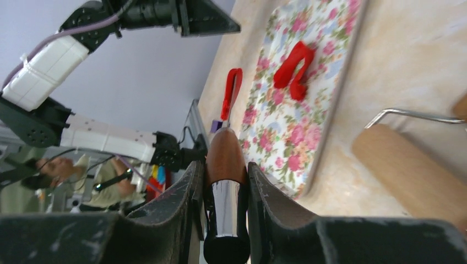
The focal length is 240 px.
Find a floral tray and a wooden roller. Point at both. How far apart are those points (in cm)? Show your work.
Floral tray: pixel (286, 124), depth ≈ 37.5 cm
Wooden roller: pixel (423, 186), depth ≈ 16.4 cm
Difference across the image ≈ 7.3 cm
Depth difference = 37.5 − 16.4 = 21.1 cm
Total distance = √(difference across the image² + depth difference²) = √(7.3² + 21.1²) = 22.3 cm
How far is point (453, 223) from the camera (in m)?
0.147
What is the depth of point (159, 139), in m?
0.614
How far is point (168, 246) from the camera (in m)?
0.051
